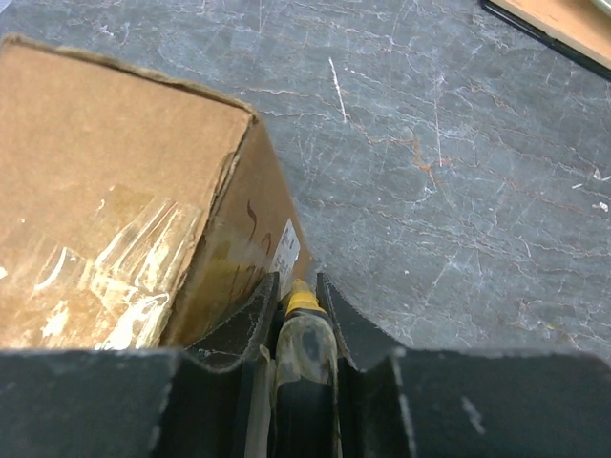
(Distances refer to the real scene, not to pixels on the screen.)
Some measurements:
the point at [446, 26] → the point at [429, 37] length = 0.7 inches
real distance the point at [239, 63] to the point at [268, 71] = 1.2 inches
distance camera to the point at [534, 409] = 1.2 inches
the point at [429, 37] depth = 13.0 inches
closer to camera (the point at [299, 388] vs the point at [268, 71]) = The point at [299, 388]
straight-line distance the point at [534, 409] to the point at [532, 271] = 11.5 inches
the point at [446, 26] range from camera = 13.0 inches
